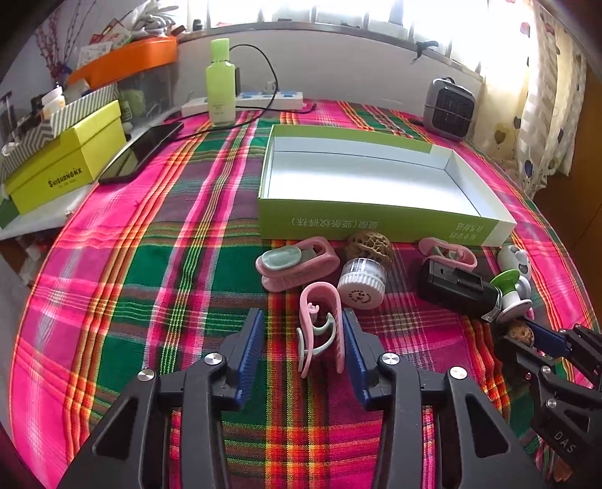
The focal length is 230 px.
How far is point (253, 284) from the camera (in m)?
0.142
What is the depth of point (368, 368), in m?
0.073
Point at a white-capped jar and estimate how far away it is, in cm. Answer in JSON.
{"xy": [362, 282], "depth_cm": 11.7}
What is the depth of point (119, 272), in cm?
14.0
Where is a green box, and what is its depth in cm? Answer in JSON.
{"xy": [329, 182], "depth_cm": 21.5}
